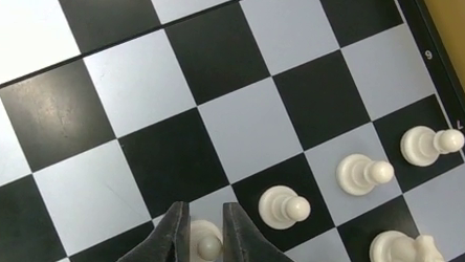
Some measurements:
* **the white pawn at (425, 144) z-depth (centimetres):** 17.5
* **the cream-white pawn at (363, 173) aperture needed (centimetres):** 1.5
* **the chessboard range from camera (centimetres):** 16.1
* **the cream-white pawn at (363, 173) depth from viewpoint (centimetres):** 16.7
